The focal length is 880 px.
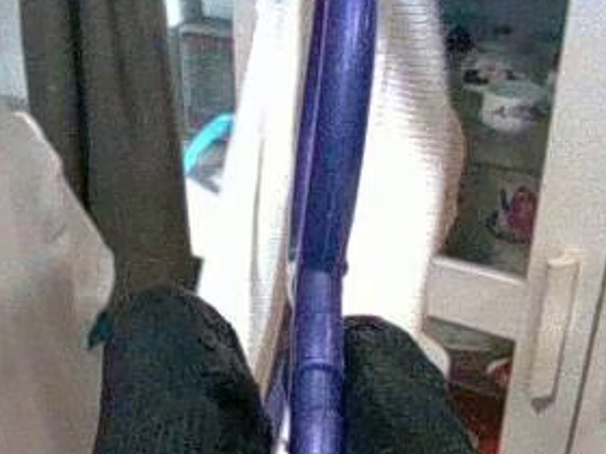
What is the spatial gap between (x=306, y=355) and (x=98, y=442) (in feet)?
0.071

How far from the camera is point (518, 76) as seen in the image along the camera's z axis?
78.6 cm

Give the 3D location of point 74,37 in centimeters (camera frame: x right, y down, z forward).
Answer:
(-33.6, -27.7, 127.0)

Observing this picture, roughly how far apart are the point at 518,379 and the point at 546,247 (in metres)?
0.147

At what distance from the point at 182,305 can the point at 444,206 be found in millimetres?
85

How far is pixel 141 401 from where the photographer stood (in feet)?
0.245

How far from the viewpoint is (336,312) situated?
88 mm

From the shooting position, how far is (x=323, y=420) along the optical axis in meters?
0.080

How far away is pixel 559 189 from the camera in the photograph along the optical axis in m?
0.749

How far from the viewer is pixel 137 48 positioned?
1215 millimetres

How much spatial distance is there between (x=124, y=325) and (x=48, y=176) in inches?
14.23

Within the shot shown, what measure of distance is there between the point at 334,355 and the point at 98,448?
2.4cm

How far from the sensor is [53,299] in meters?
0.404

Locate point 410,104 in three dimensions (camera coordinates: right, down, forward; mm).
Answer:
(17, -20, 149)

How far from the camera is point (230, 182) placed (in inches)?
5.72

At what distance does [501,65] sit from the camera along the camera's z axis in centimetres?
79.1

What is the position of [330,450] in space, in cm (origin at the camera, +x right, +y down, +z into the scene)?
(0.2, 2.0, 7.8)
